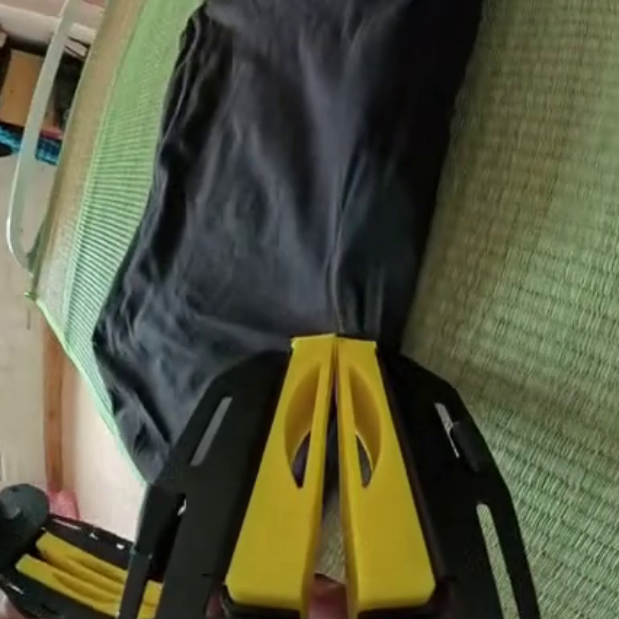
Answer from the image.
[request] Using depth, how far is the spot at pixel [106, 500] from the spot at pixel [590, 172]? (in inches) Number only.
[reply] 132.8
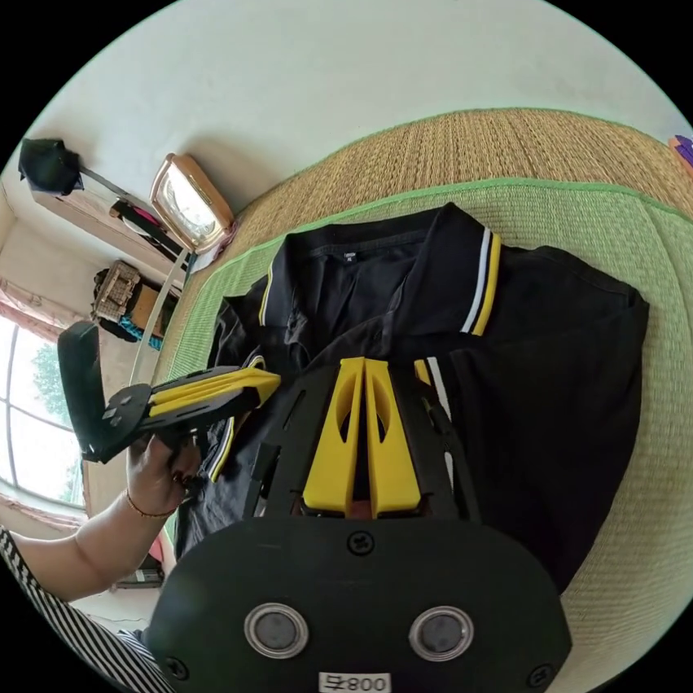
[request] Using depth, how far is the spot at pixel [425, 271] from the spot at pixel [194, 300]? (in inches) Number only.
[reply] 33.9
